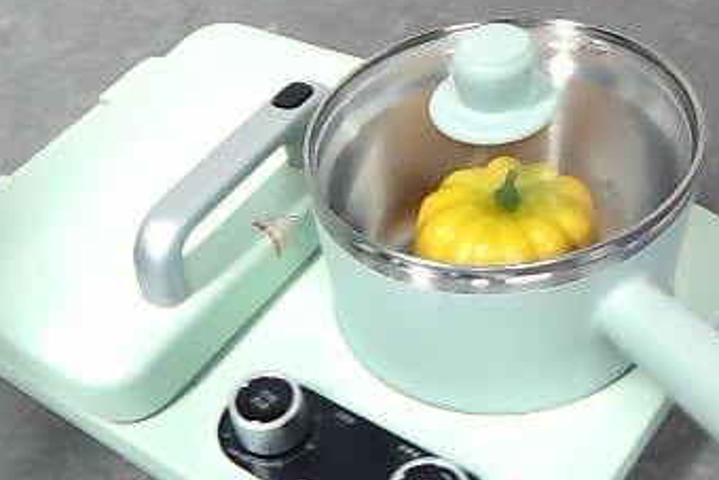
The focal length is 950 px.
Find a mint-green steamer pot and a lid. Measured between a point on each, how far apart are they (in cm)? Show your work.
Mint-green steamer pot: pixel (527, 337), depth ≈ 37.1 cm
Lid: pixel (578, 98), depth ≈ 41.1 cm
Difference across the image ≈ 10.9 cm
Depth difference = 41.1 − 37.1 = 4.0 cm
Distance = √(difference across the image² + depth difference²) = √(10.9² + 4.0²) = 11.6 cm
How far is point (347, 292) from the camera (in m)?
0.412
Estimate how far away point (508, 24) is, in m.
0.374
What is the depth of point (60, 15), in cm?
79.8
